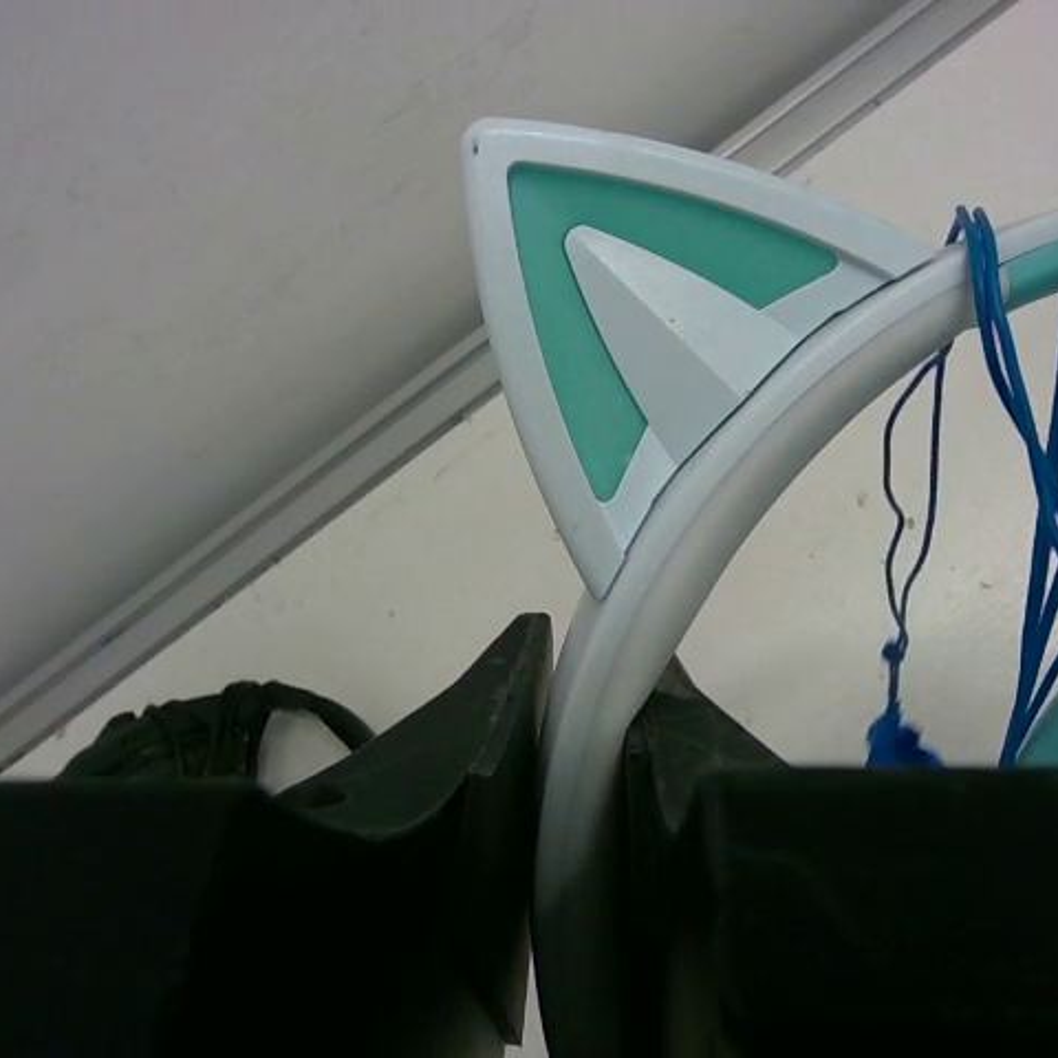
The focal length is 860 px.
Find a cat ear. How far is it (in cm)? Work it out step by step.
Pixel: (649, 274)
Edges: (468, 136), (742, 401)
Size in the image = sqrt((742 - 468)**2 + (401 - 136)**2) = 381 px
True size ~ 4.1 cm
Distance = focal length * true size / size in the image = 860 * 4.1 / 381 = 9.3 cm
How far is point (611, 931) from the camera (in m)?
0.096
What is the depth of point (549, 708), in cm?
9.8
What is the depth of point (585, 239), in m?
0.094
